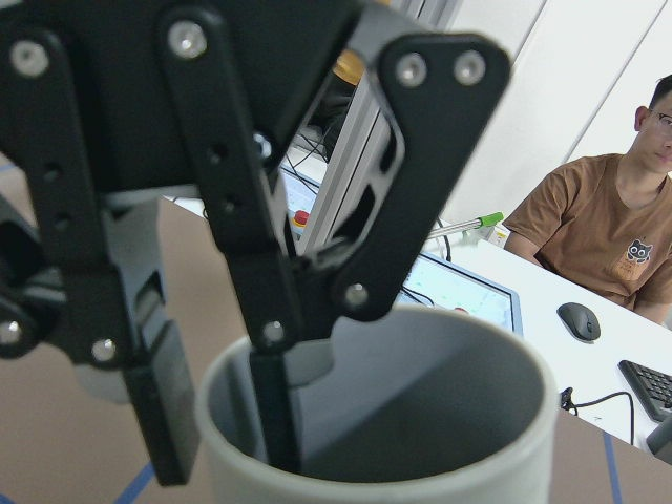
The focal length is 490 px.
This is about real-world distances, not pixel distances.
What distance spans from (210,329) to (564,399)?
48.8 centimetres

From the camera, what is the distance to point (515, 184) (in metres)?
2.383

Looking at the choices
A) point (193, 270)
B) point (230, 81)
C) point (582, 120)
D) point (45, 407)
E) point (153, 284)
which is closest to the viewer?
point (230, 81)

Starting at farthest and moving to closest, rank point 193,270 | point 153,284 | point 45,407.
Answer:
point 193,270 > point 45,407 > point 153,284

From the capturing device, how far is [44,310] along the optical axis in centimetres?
10.5

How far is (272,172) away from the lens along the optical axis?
0.317 ft

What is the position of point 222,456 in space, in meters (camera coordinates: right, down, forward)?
(-0.023, 0.042, 0.099)

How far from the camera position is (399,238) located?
9.9 centimetres

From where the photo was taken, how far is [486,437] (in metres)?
0.141

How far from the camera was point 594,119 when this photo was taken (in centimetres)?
216.4

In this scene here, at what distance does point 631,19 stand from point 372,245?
7.954ft

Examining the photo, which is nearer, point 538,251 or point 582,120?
point 538,251

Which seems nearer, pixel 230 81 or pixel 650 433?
pixel 230 81

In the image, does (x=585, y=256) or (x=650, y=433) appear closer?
(x=650, y=433)

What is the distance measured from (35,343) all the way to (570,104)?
2438 mm

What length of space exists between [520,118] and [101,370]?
2.416 m

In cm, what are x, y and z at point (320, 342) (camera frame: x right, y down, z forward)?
(-0.4, 2.1, 10.8)

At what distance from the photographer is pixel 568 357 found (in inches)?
35.85

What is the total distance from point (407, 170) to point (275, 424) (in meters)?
0.068

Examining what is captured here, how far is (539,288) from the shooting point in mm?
1123

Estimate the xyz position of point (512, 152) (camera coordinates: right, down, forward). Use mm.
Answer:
(841, -468, 2327)

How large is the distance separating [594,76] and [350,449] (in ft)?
7.814

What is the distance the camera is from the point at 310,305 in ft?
0.346
